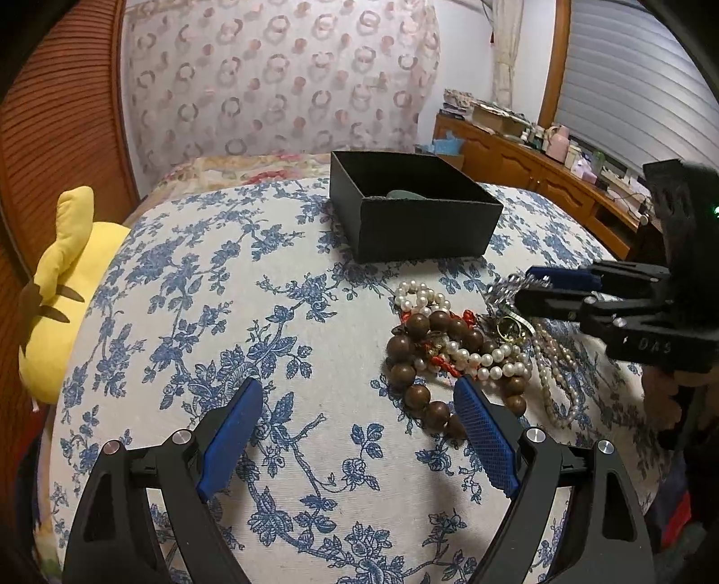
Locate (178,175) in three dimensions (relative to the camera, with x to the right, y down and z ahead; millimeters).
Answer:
(-808, -581, 939)

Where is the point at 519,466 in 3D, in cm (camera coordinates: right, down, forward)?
(4.6, 4.6, 5.9)

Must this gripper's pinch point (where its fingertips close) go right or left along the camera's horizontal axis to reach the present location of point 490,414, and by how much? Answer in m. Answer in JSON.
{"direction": "right", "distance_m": 0.046}

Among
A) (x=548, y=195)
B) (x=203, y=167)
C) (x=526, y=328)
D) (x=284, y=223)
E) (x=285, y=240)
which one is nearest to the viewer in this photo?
(x=526, y=328)

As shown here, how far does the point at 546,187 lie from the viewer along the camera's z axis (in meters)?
1.146

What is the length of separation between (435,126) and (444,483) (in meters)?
2.477

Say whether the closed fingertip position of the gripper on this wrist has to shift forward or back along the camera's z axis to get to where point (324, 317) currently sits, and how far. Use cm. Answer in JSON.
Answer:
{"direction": "forward", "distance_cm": 4.6}

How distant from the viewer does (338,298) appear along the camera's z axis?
0.618 feet

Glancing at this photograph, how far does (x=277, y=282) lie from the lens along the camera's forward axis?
0.195 meters

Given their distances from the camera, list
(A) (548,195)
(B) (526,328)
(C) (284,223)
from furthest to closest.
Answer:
(A) (548,195)
(C) (284,223)
(B) (526,328)

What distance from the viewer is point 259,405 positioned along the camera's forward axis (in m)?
0.109

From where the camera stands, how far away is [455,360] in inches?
5.97

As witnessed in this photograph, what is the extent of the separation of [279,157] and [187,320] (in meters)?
1.328

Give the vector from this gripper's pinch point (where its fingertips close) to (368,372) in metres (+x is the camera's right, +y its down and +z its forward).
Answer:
(0.006, 0.003, 0.021)

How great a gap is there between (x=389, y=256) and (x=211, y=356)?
14.9 cm

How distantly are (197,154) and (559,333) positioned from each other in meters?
2.228

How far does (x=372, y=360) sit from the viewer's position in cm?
15.7

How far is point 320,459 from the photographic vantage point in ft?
0.379

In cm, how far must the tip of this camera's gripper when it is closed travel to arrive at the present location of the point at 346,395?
1.7

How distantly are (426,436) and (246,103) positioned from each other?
2.118 metres

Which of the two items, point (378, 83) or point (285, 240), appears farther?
point (378, 83)

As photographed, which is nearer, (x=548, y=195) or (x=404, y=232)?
(x=404, y=232)

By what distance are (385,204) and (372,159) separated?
0.125 m

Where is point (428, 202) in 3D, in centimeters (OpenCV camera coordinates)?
(5.0, -7.4, 18.5)

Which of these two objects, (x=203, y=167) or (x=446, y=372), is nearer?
(x=446, y=372)

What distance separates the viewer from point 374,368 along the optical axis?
0.505 ft

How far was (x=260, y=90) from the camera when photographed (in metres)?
1.380
